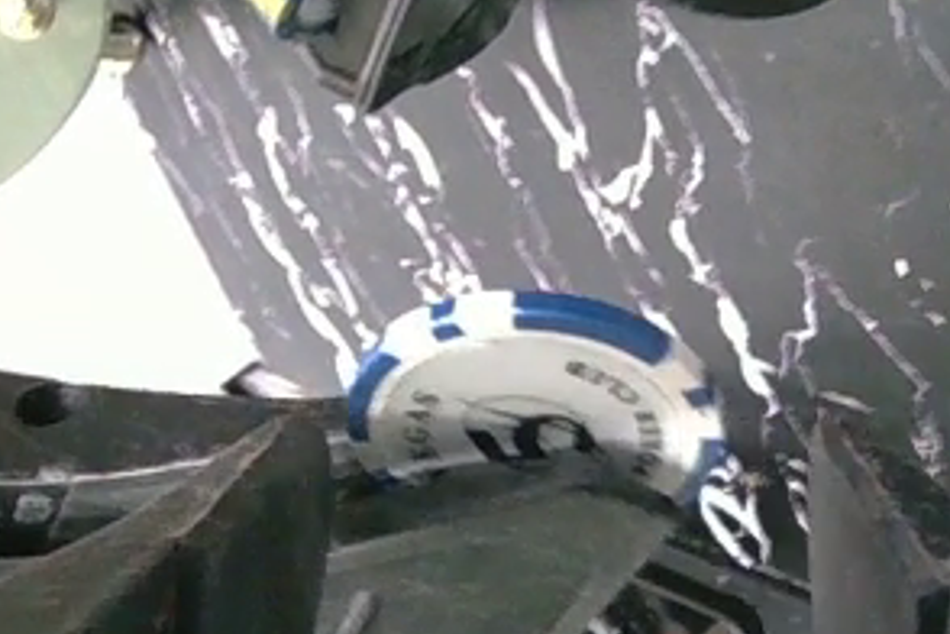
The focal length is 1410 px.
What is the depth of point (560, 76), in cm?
36.4
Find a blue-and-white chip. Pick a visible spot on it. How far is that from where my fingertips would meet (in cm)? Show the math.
Where the fingertips would meet: pixel (561, 449), depth ≈ 14.9 cm
Blue-and-white chip: pixel (515, 373), depth ≈ 14.0 cm
Forward = object depth - fingertip depth = 14.0 - 14.9 = -0.9 cm
Right of the fingertips ≈ -0.4 cm
Down from the fingertips ≈ -0.9 cm
Straight-line distance = sqrt(forward^2 + right^2 + down^2) = sqrt((-0.9)^2 + (-0.4)^2 + (-0.9)^2) = 1.3 cm
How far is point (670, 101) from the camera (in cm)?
33.3
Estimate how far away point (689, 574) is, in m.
0.463
